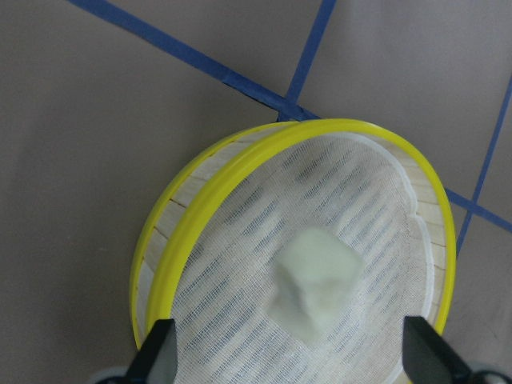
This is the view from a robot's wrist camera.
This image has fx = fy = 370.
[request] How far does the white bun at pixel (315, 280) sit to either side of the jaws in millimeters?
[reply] Right 26 millimetres.
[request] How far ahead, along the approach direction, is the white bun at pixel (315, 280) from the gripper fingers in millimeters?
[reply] 86 millimetres.
